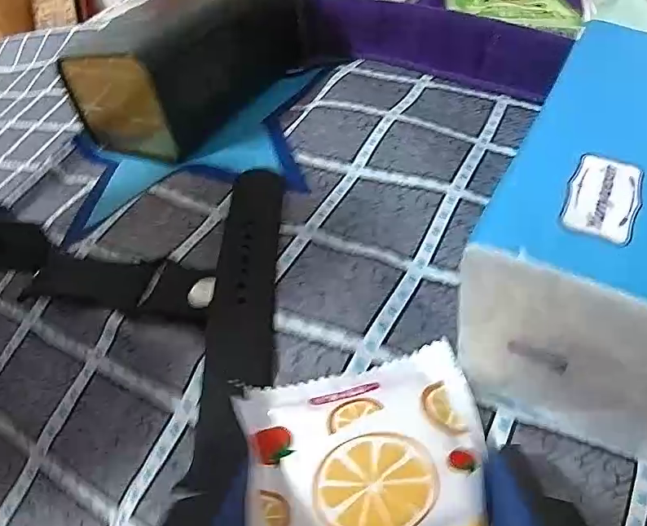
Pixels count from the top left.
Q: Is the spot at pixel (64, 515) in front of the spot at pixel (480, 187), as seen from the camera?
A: yes
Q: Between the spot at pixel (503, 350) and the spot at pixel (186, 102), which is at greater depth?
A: the spot at pixel (186, 102)
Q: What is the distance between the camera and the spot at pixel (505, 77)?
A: roughly 22.5cm
